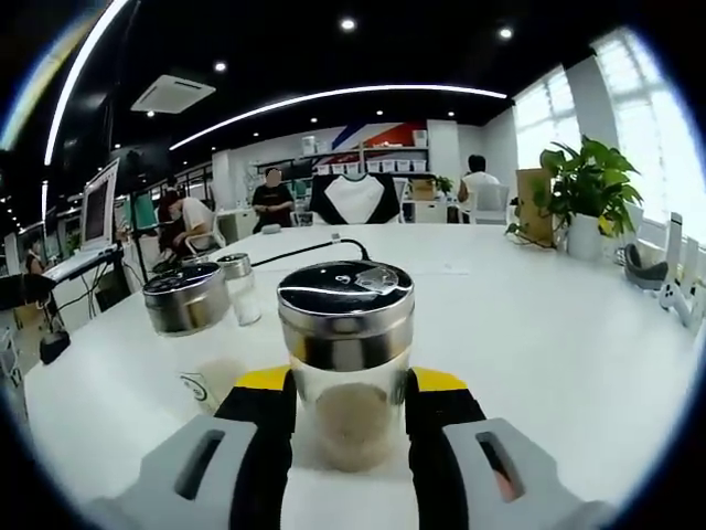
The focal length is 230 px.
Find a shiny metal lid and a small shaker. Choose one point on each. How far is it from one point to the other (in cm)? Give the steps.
Shiny metal lid: pixel (346, 311), depth ~ 7.0 cm
Small shaker: pixel (236, 267), depth ~ 25.5 cm
Difference in the image plane ~ 13.6 cm
Depth difference = 25.5 - 7.0 = 18.5 cm
Distance = sqrt(difference in the image plane**2 + depth difference**2) = sqrt(13.6**2 + 18.5**2) = 23.0 cm
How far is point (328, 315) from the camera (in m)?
0.069
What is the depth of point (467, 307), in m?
0.285
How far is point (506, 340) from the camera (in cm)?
20.6
